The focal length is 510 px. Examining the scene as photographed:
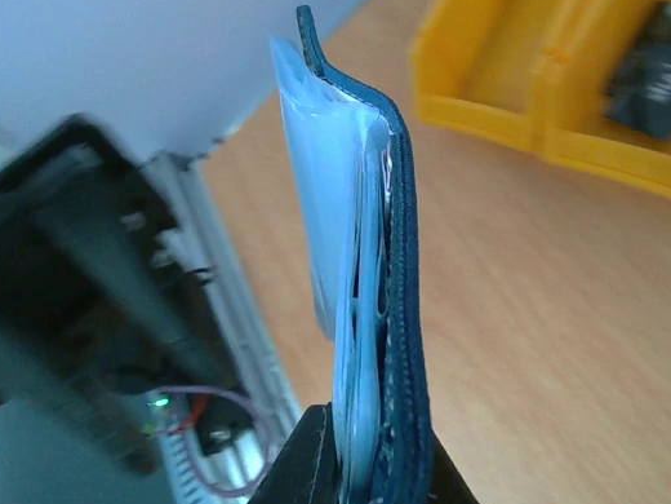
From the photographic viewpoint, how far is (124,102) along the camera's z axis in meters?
0.639

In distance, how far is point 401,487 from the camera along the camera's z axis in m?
0.061

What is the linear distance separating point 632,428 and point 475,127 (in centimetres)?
25.3

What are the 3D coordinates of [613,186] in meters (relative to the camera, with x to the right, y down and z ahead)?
(0.213, -0.050, 0.377)

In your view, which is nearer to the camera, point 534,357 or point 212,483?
point 534,357

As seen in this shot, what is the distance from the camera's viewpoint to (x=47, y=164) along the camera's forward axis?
6.80 inches

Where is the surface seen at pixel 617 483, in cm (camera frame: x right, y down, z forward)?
(18.6, 15.3, 32.4)

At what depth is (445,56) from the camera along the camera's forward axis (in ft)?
1.455

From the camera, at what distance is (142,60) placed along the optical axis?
0.609 m

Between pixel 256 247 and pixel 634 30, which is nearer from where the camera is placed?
pixel 634 30

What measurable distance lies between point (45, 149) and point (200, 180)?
49.2 cm

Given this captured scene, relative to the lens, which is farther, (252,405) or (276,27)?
(276,27)

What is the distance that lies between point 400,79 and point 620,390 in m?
0.353

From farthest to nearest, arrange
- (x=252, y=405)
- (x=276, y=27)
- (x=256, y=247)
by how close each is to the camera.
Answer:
1. (x=276, y=27)
2. (x=256, y=247)
3. (x=252, y=405)

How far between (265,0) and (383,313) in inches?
24.78

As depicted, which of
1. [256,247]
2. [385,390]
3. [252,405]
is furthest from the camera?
[256,247]

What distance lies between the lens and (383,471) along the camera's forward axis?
0.064 meters

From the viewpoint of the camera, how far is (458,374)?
1.322 ft

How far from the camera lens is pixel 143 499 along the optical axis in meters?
0.548

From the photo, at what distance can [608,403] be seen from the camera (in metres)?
0.339

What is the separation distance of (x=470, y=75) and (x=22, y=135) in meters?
0.521

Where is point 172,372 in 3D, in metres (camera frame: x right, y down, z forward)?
(-0.154, 0.114, 0.487)

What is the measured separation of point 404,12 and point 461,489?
0.567 m
